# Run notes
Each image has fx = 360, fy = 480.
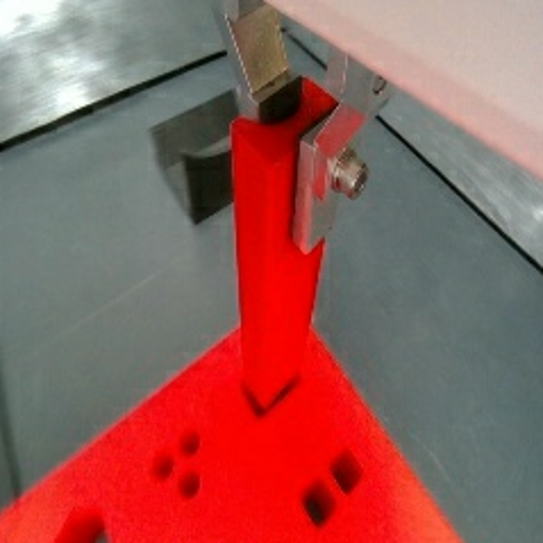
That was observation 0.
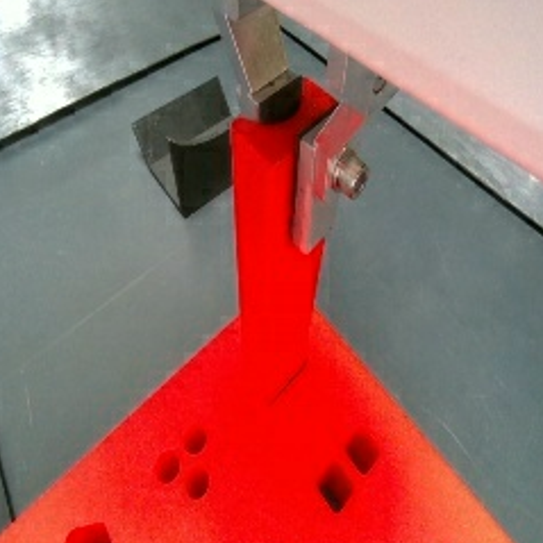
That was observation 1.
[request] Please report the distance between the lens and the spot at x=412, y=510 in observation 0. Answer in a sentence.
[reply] The spot at x=412, y=510 in observation 0 sits 22.3 cm from the camera.
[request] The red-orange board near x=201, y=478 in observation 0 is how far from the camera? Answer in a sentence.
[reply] Measured from the camera, the red-orange board near x=201, y=478 in observation 0 is 22.8 cm away.
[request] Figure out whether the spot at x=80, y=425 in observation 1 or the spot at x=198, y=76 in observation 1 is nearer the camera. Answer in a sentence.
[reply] Looking at the spot at x=198, y=76 in observation 1 and the spot at x=80, y=425 in observation 1, what sits nearer the lens is the spot at x=80, y=425 in observation 1.
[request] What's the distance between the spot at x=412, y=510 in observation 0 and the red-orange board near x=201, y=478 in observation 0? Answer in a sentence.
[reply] The real-world distance between the spot at x=412, y=510 in observation 0 and the red-orange board near x=201, y=478 in observation 0 is approximately 13.6 cm.
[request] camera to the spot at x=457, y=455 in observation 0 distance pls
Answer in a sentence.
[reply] From where the picture was taken, the spot at x=457, y=455 in observation 0 is about 28.9 cm away.
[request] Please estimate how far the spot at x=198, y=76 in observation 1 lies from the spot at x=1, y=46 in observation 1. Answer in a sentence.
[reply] Measured point to point, the spot at x=198, y=76 in observation 1 and the spot at x=1, y=46 in observation 1 are 24.2 cm apart.
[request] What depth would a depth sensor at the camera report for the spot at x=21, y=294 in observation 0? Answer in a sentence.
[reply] Relative to the camera, the spot at x=21, y=294 in observation 0 sits at a depth of 35.1 cm.
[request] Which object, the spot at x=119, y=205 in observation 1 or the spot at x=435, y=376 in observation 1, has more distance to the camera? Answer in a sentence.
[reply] Looking at the spot at x=119, y=205 in observation 1 and the spot at x=435, y=376 in observation 1, the one further back is the spot at x=119, y=205 in observation 1.
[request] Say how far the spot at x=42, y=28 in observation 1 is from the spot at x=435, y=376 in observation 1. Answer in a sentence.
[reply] The segment joining the spot at x=42, y=28 in observation 1 and the spot at x=435, y=376 in observation 1 has a length of 54.9 cm.
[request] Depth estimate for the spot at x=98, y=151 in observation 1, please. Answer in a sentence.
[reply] The camera sees the spot at x=98, y=151 in observation 1 at a depth of 44.0 cm.
